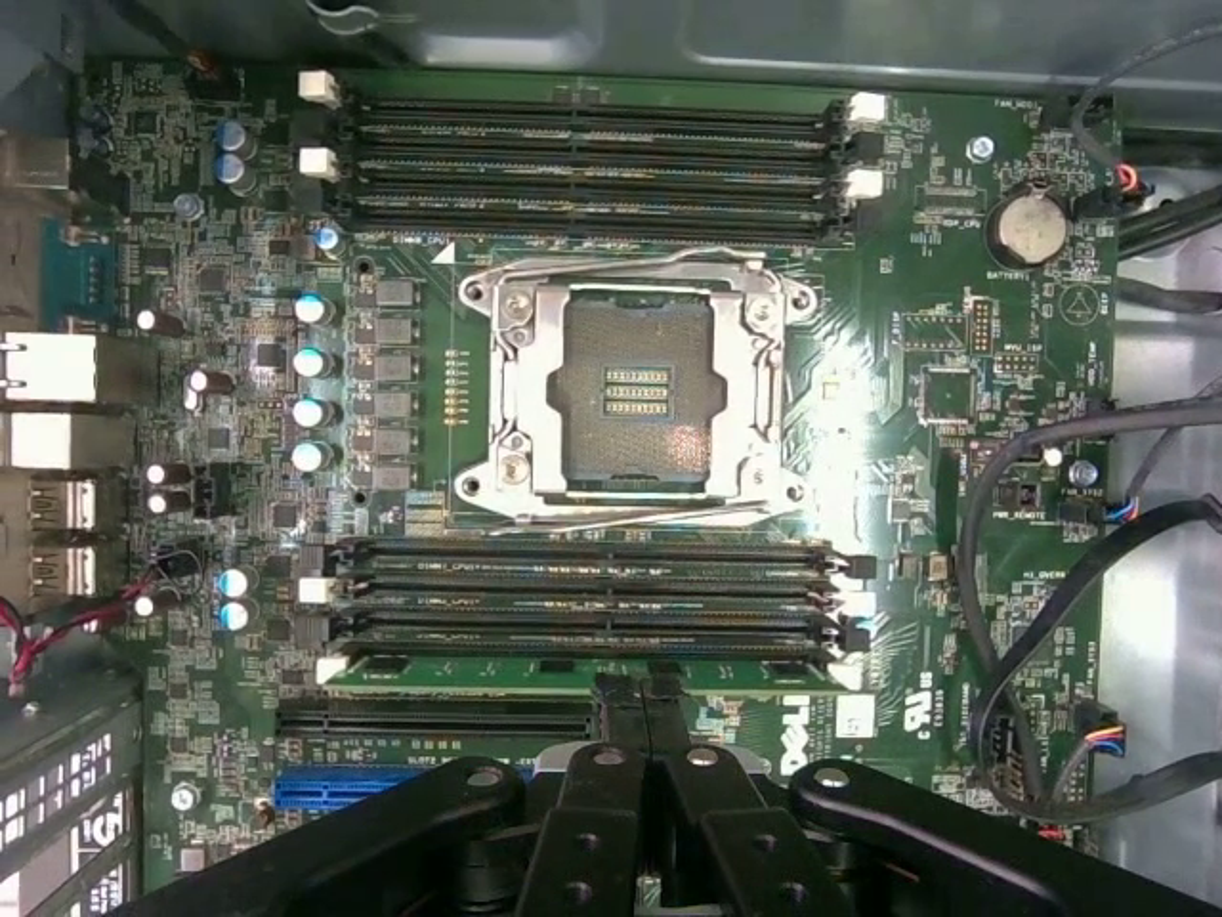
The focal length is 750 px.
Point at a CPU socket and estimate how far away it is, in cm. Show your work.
Location: (638, 386)
Opposite edges: (489, 388), (783, 388)
Apparent size = 783 - 489 = 294 px
True size: about 8.5 cm
Depth = focal length * true size / apparent size = 750 * 8.5 / 294 = 21.7 cm
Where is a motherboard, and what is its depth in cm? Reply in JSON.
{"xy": [531, 386], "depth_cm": 21.1}
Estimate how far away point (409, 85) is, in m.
0.21
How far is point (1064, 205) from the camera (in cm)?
21.8
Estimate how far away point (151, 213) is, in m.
0.21
